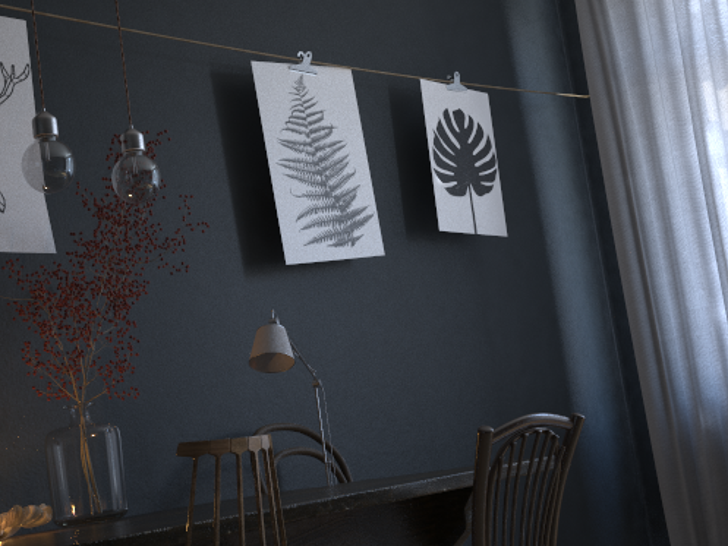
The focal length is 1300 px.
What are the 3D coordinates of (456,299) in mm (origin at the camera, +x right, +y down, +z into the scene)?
(340, 97, 4772)

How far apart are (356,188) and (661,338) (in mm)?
1575

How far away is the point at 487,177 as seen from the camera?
192 inches

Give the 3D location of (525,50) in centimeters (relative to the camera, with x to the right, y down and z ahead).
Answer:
(68, -94, 544)

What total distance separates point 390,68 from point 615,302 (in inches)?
59.3

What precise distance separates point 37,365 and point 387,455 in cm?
151

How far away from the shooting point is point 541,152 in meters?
5.38

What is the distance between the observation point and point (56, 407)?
3.47m

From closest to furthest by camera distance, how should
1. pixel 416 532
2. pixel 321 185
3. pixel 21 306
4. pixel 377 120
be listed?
pixel 416 532
pixel 21 306
pixel 321 185
pixel 377 120

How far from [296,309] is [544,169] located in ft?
5.36

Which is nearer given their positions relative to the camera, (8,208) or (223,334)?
(8,208)

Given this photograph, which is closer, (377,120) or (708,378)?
(377,120)

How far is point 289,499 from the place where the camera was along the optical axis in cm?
262

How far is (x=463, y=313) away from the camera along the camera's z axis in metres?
4.78

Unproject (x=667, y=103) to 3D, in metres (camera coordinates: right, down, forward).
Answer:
(1.21, -0.68, 5.12)

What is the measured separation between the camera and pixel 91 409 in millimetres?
3544

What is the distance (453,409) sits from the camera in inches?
183

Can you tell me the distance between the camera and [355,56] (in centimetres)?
463

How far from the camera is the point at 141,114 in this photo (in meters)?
3.87

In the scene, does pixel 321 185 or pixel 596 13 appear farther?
pixel 596 13

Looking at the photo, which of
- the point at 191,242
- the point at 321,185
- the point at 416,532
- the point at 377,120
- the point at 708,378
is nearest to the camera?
the point at 416,532

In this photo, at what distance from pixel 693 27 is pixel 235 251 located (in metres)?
2.21

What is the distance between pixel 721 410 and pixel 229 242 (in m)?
2.12
